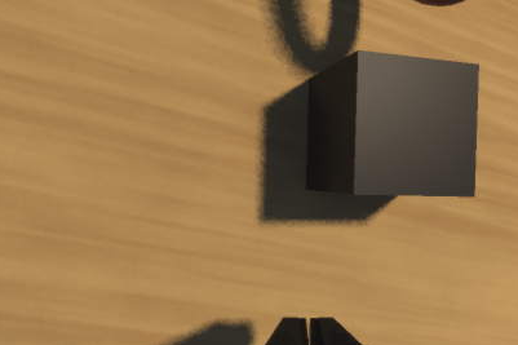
What planar nudge makes the fingers point straight at point column 389, row 30? Tell me briefly.
Answer:
About 3.1 centimetres right and 6.9 centimetres up.
Is the gripper more to the left than the block is? Write 1 for yes and 0 for no.
Answer:
1
Point column 134, row 32 sits on which side of the fingers, left or right? Tell me briefly.
Answer:
Should be left.
how far away is the block from the camera in this shot
Tell me briefly.
Answer:
That's 11.5 centimetres.
please estimate depth for point column 134, row 32
Tell me briefly.
Answer:
13.1 centimetres or so.
How much further along its pointing direction must the tool tip go to reach the level of point column 389, row 30? Tell me briefly.
Answer:
Approximately 6.4 centimetres.
